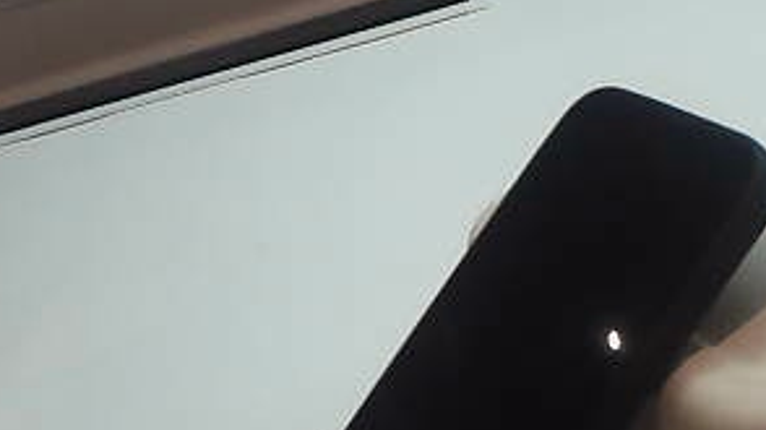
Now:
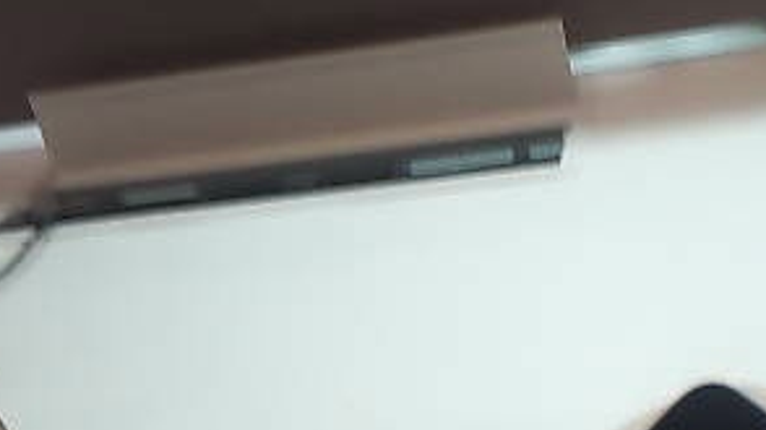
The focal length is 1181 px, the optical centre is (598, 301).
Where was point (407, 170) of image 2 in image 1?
[311, 39]
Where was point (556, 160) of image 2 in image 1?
out of view
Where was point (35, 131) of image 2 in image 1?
out of view
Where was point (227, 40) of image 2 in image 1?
out of view
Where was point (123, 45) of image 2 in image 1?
out of view
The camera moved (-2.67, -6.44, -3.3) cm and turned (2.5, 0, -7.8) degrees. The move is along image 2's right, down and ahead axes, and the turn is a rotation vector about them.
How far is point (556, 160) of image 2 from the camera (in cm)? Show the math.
Same point in image 1: out of view, so can't triangulate
Depth ≈ 69.3 cm
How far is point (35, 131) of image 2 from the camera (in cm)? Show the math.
Same point in image 1: out of view, so can't triangulate
Depth ≈ 88.8 cm
